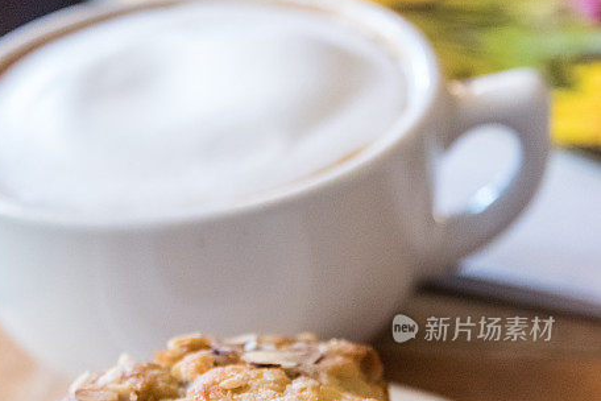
how far away is the cup handle from the camera in this shot
[a] 0.431 metres
[b] 0.661 metres
Answer: [a] 0.431 metres
Quick sanity check: the spot at pixel 293,177 more than 0.6 metres out from the camera?
[a] Yes
[b] No
Answer: [b] No
What's the range from the camera to the white ceramic cup?
[a] 0.394 metres
[b] 0.202 metres
[c] 0.104 metres
Answer: [a] 0.394 metres
the depth at the spot at pixel 580,65?
[a] 0.510 metres
[b] 0.949 metres
Answer: [a] 0.510 metres
Answer this for the image: the spot at pixel 198,358 closer to the camera than the spot at pixel 452,355?
[a] No
[b] Yes
Answer: [b] Yes
